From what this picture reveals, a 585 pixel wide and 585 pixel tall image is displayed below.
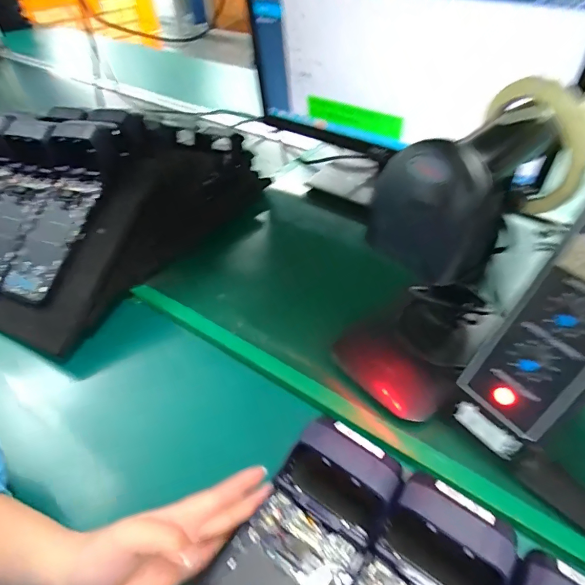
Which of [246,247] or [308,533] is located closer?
[308,533]

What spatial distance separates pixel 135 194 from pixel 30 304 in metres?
0.167

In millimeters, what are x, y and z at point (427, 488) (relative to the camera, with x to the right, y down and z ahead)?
(97, 141, 296)

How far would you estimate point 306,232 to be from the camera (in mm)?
610

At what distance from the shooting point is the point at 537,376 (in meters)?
0.290

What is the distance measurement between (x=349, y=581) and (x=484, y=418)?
15.8 centimetres

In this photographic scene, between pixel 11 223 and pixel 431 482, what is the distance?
21.32 inches

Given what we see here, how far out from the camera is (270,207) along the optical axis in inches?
24.98

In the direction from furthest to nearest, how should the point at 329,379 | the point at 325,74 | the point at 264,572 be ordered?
1. the point at 325,74
2. the point at 329,379
3. the point at 264,572

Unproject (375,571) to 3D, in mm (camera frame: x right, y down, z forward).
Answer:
(58, 196, 288)

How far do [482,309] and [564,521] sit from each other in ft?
0.586

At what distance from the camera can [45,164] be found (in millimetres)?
506

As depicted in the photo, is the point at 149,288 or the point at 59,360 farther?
the point at 149,288

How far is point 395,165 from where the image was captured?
26.0 cm

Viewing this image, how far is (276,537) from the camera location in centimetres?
29.9

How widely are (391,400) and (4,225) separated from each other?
507mm

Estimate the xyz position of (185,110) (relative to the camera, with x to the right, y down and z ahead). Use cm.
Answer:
(-24.0, -40.9, 92.2)

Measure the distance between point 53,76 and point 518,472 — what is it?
1.310 metres

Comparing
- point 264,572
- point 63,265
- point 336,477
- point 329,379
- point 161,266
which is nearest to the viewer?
point 264,572

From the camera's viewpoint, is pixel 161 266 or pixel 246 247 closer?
pixel 161 266

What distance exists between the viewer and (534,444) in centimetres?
29.9

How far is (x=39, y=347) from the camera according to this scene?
448 millimetres

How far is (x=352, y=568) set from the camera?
29.0cm
